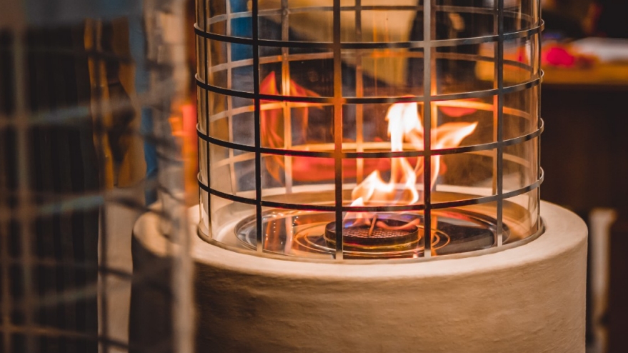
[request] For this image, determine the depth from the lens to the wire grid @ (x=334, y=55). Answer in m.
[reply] 1.75 meters
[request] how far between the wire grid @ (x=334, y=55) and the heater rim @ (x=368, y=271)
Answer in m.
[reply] 0.25 meters
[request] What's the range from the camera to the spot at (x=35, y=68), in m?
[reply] 1.64 meters
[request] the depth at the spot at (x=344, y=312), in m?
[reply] 1.73 meters
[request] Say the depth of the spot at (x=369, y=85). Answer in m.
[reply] 2.01 meters
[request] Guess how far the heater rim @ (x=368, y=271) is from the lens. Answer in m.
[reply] 1.75 meters
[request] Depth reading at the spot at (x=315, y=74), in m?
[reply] 1.93 meters
